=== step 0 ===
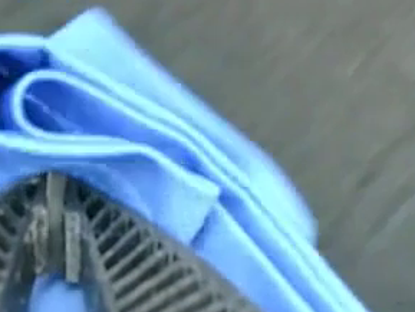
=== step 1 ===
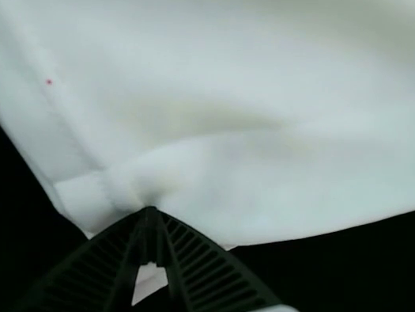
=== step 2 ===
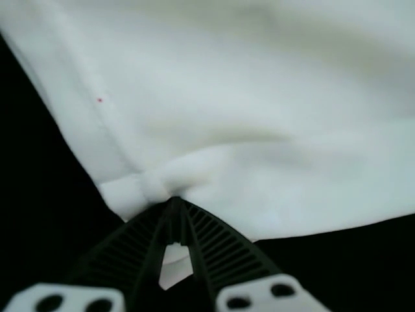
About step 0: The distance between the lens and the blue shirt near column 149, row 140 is 12.3 cm.
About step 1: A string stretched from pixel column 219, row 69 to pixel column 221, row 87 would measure 0.6 cm.
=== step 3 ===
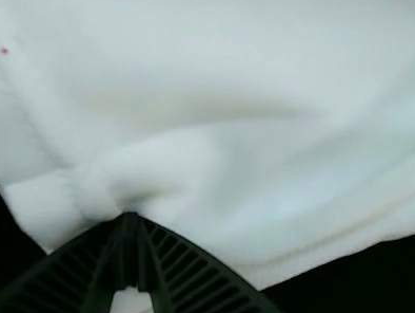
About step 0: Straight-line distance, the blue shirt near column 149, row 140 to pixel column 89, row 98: 1.4 cm.
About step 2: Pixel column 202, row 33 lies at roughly 11.6 cm from the camera.
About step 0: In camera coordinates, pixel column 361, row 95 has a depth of 13.5 cm.
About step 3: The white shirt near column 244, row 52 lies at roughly 11.5 cm from the camera.
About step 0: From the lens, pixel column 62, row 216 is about 12.1 cm away.
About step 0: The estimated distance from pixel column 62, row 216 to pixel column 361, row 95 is 6.4 cm.
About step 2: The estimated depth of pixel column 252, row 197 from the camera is 16.1 cm.
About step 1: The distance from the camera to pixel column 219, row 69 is 12.4 cm.
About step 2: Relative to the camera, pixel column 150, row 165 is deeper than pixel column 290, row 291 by 5.9 cm.
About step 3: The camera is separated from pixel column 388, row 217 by 16.2 cm.
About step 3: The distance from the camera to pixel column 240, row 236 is 15.2 cm.
